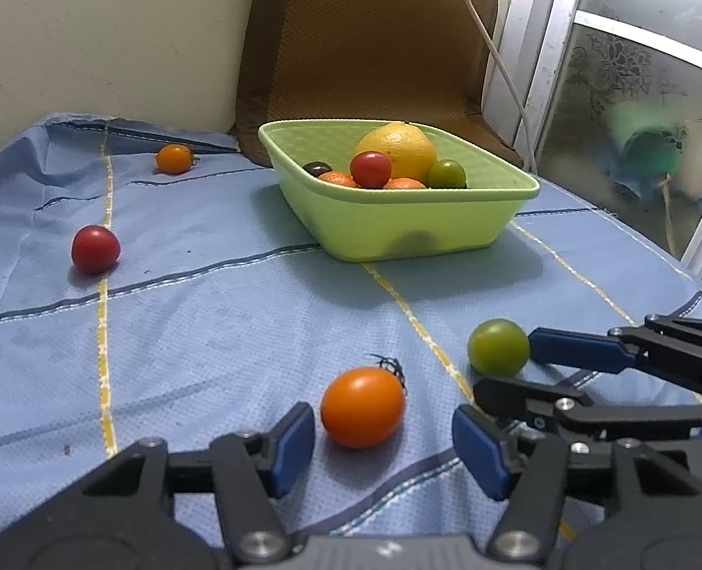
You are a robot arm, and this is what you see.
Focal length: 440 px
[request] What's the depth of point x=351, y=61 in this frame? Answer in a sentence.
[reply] In this image, the depth of point x=351, y=61 is roughly 47.4 cm.
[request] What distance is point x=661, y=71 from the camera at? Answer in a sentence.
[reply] Relative to the camera, point x=661, y=71 sits at a depth of 42.2 cm.
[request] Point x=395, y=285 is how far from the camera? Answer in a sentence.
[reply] Relative to the camera, point x=395, y=285 sits at a depth of 24.7 cm.
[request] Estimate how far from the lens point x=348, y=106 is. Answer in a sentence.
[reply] In this image, the depth of point x=348, y=106 is roughly 50.8 cm.
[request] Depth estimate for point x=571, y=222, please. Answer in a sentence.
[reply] From the look of it, point x=571, y=222 is 38.2 cm from the camera.
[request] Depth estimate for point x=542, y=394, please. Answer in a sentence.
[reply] In camera coordinates, point x=542, y=394 has a depth of 15.5 cm.
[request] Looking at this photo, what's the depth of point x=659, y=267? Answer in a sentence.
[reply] From the look of it, point x=659, y=267 is 33.6 cm from the camera.
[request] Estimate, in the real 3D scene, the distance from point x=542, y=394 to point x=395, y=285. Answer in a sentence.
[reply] The segment joining point x=542, y=394 and point x=395, y=285 has a length of 11.3 cm.
